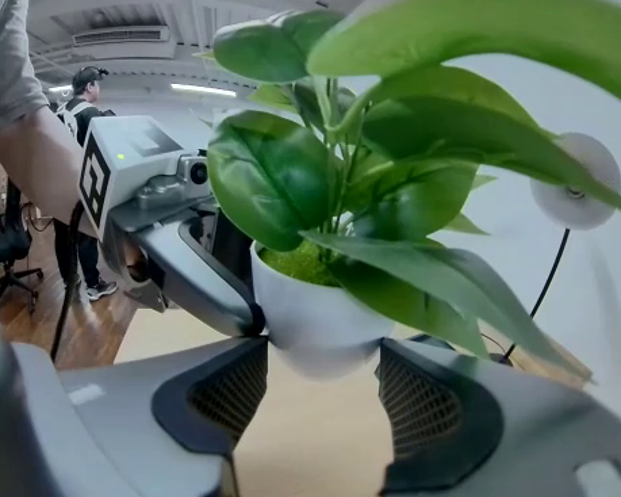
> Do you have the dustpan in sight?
No.
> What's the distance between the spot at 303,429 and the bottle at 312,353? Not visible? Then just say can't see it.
can't see it
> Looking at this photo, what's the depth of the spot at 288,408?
27.5 centimeters.
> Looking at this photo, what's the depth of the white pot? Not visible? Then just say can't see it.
8.0 centimeters.
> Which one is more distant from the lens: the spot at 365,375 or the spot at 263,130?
The spot at 365,375.
